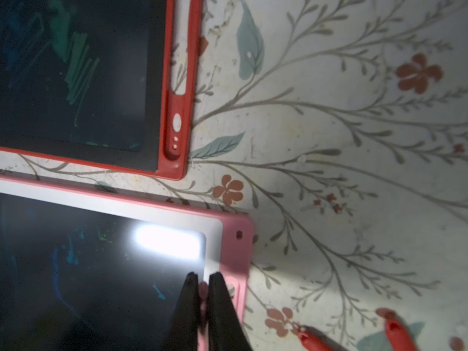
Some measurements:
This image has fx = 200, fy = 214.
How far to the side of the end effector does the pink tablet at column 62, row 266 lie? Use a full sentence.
The sideways correction needed to align the end effector with the pink tablet at column 62, row 266 is 100mm left.
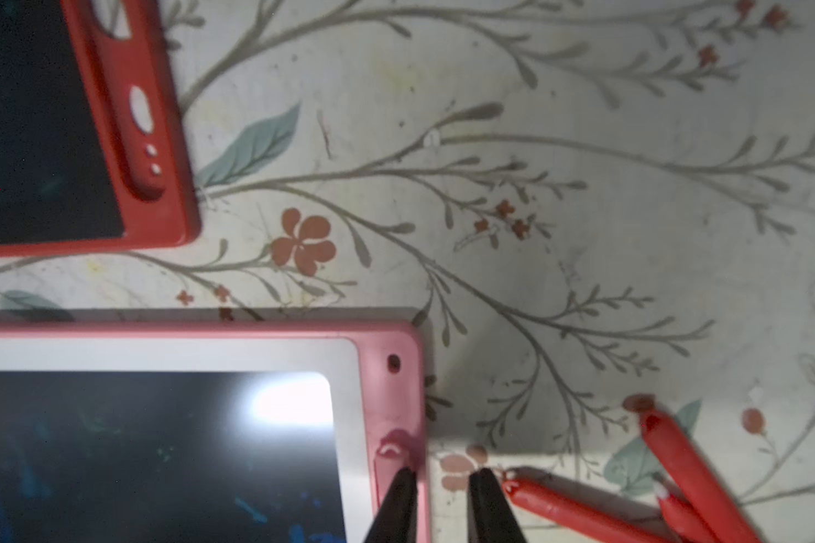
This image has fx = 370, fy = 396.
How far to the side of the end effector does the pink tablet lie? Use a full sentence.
The sideways correction needed to align the end effector with the pink tablet is 80mm left.
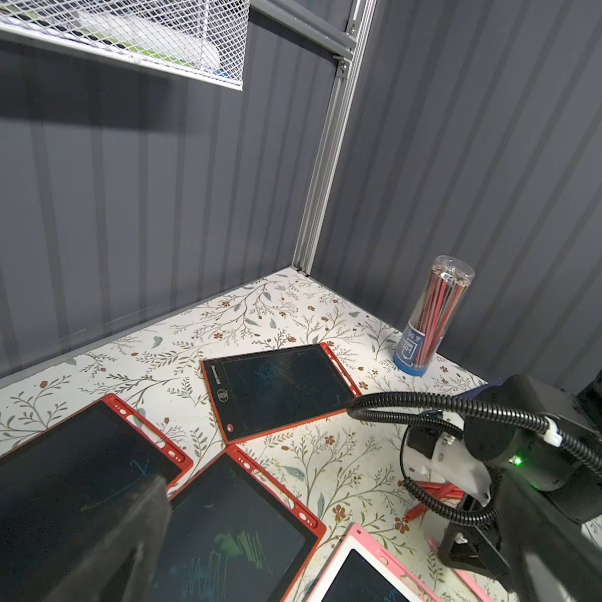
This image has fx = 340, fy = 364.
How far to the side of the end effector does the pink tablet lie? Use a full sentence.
The sideways correction needed to align the end effector with the pink tablet is 36mm right.
